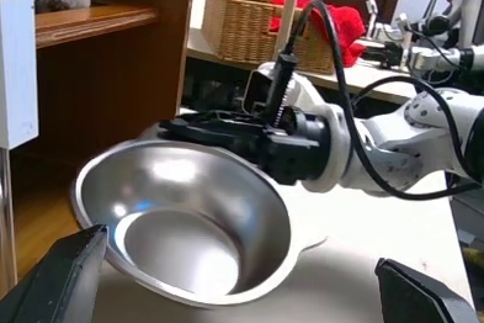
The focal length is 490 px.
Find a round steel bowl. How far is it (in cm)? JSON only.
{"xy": [198, 223], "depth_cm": 33.4}
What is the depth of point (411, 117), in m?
0.38
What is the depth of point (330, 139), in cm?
36.6
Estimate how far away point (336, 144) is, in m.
0.36
